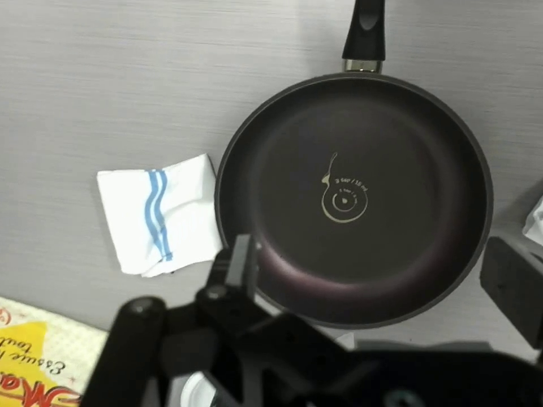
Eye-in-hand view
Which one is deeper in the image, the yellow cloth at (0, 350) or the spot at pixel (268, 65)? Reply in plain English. Seen from the camera, of the spot at pixel (268, 65) and the yellow cloth at (0, 350) the further one is the yellow cloth at (0, 350).
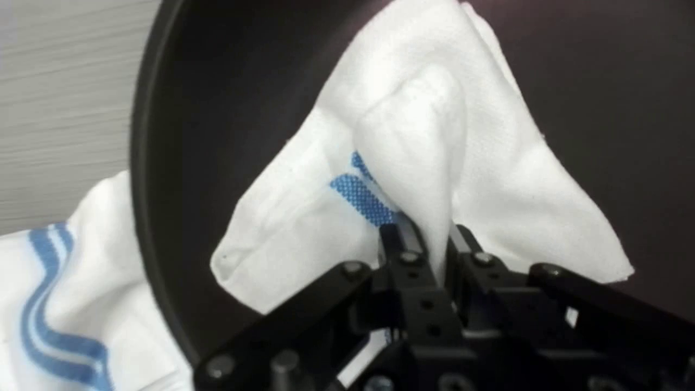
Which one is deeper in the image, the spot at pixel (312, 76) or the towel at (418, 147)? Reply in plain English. Seen from the camera, of the towel at (418, 147) and the spot at pixel (312, 76) the further one is the spot at pixel (312, 76).
